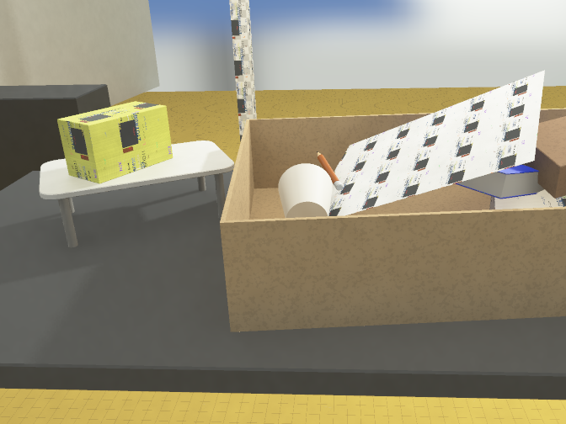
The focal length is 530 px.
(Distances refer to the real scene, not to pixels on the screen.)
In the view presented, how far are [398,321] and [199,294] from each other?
22.4cm

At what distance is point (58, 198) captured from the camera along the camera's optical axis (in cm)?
69.1

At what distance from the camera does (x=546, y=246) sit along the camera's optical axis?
0.500 meters

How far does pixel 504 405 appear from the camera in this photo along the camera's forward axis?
50.97 inches

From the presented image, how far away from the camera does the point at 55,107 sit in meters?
1.870

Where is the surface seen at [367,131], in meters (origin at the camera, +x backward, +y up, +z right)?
(-0.859, 0.130, 0.137)

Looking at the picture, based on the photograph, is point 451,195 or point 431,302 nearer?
point 431,302

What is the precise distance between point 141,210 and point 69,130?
0.174 meters

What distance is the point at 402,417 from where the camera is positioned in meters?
1.277

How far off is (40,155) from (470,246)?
1.799 m

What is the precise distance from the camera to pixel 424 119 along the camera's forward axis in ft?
2.438

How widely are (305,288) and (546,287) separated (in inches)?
9.40

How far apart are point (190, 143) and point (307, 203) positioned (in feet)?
1.103

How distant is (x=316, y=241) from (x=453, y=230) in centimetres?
12.9

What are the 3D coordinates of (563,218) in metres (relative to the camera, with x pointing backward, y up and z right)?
(-0.488, -0.006, 0.262)

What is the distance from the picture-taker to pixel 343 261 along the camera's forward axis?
50.5cm

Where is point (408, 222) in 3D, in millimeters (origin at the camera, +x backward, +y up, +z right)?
(-489, -10, 116)

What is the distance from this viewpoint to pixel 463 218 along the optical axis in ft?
1.600

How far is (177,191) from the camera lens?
910 millimetres
